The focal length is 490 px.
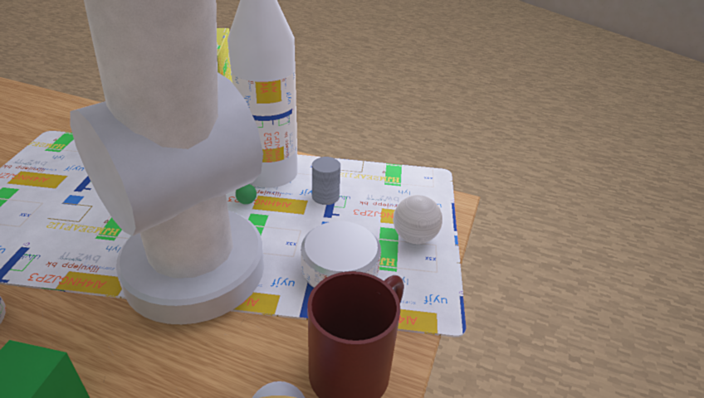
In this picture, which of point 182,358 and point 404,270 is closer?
point 182,358

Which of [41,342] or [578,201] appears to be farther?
[578,201]

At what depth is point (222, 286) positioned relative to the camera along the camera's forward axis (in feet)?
1.525

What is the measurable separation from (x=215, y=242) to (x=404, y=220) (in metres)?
0.205

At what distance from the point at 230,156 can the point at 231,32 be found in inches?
8.04

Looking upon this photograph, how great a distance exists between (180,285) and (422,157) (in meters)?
1.538

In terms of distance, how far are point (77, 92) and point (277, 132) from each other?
2021mm

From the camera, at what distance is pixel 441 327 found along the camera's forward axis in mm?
482

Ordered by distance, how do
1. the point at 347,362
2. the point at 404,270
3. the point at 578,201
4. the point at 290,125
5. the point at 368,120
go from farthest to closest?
the point at 368,120 → the point at 578,201 → the point at 290,125 → the point at 404,270 → the point at 347,362

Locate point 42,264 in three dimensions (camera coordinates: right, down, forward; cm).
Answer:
(-33.0, 7.0, 52.4)

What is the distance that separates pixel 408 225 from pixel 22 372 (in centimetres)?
36.7

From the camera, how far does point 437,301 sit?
50.8cm

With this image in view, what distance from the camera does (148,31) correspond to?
308 millimetres

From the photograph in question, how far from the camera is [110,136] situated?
14.09 inches

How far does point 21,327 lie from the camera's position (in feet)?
1.520

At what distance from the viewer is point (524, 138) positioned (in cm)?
207.2

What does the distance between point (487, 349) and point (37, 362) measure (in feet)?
3.507

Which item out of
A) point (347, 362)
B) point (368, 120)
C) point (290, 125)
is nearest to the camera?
point (347, 362)

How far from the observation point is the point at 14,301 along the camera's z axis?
1.597 feet

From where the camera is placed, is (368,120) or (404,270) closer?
(404,270)

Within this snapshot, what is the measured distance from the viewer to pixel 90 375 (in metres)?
0.428

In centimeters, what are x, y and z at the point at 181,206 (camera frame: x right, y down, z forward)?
(-14.1, 0.6, 40.5)

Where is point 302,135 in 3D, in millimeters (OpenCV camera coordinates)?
(-202, -260, 2009)
